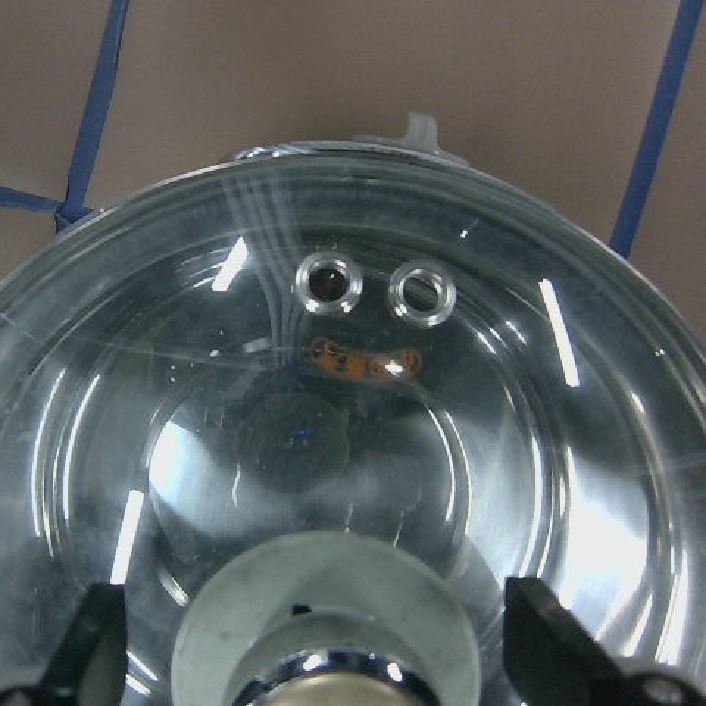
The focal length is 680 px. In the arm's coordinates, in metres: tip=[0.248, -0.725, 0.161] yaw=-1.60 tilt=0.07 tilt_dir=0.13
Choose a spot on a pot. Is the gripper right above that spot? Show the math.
Pot: pixel (337, 375)
Where the gripper would land: (310, 599)
Error right in the image ≈ 0.019 m
Error up in the image ≈ 0.044 m
Image right, in the arm's axes = (cos(yaw), sin(yaw)) = (cos(-1.60), sin(-1.60)) = (-0.029, -1.000)
Image up, in the arm's axes = (-sin(yaw), cos(yaw)) = (1.000, -0.029)
Move = error right * image right + error up * image up = 0.019 * (-0.029, -1.000) + 0.044 * (1.000, -0.029) = (0.043, -0.020) m
New position = tip + move = (0.248, -0.725) + (0.043, -0.020) = (0.291, -0.745) m
Distance to move = sqrt(0.043^2 + (-0.020)^2) = 0.047 m
Lined up (within 0.02 m)? 0.047 >= 0.02, so no
